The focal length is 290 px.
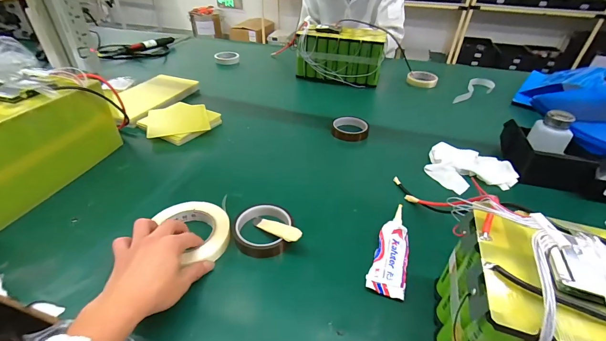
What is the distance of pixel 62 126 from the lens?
504mm

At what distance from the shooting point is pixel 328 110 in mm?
1022

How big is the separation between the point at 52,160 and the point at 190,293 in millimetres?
354

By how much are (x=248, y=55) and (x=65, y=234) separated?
2.893ft

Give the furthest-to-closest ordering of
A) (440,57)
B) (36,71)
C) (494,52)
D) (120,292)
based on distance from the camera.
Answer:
(440,57), (494,52), (36,71), (120,292)

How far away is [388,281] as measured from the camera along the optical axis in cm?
38.6

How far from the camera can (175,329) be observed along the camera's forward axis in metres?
0.335

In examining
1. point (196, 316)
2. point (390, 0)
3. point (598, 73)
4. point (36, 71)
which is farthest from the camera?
point (390, 0)

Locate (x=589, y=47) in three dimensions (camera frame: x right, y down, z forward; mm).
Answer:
(1795, -771, 1848)

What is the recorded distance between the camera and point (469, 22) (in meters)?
2.104

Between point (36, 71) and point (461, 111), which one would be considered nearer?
point (36, 71)

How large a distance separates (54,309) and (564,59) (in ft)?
9.257

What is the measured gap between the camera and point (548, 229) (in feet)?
0.803

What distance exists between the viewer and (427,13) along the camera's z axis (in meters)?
2.351

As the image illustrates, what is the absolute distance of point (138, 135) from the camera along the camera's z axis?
26.91 inches

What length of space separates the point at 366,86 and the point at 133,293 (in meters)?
0.832

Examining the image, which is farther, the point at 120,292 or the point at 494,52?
the point at 494,52

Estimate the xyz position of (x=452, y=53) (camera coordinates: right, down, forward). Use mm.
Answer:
(1160, -909, 2284)

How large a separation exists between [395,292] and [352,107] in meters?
0.717

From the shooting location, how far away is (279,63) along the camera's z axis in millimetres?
1184

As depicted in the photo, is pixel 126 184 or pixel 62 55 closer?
pixel 126 184

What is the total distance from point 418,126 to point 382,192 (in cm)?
46.4

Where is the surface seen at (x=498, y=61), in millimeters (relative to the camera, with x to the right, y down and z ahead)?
(1468, -814, 2207)
